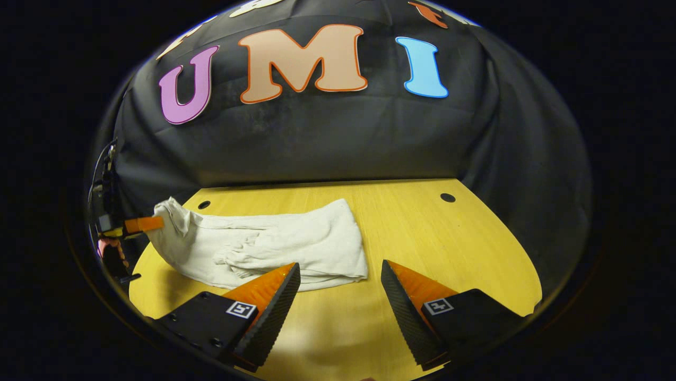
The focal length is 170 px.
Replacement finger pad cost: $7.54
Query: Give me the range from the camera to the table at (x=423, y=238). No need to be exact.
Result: 14 inches
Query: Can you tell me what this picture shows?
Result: A fisheye view from a gripper shows a folded pale cloth item on a wooden table, with another gripper holding its left end and a dark curtain with colourful letters behind.
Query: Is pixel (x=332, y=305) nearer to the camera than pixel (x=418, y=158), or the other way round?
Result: pixel (x=332, y=305)
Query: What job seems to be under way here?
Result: Folding a piece of cloth or clothing
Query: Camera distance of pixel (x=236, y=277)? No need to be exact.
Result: 10 inches
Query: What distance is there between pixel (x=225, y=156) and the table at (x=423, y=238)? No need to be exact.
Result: 27 inches
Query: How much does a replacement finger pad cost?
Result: A replacement finger pad costs $7.54.
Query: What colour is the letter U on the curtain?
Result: The letter U is purple.
